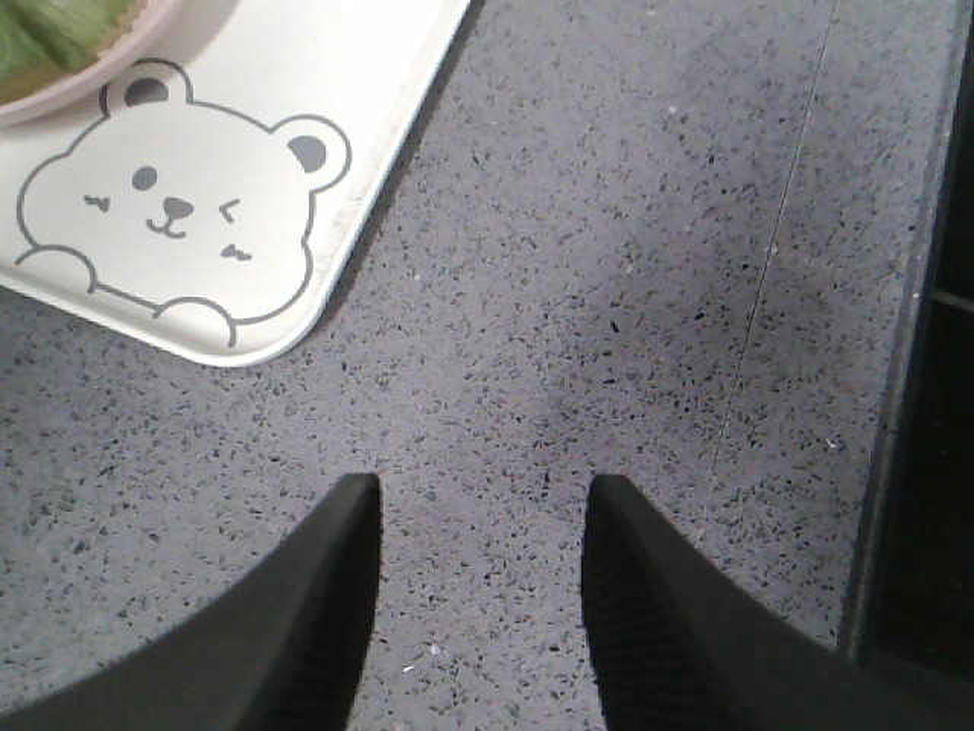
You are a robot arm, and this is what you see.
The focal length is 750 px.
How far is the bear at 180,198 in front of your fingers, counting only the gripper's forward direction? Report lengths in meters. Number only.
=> 0.190
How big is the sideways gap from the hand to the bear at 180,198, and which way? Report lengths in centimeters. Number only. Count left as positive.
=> +11.6
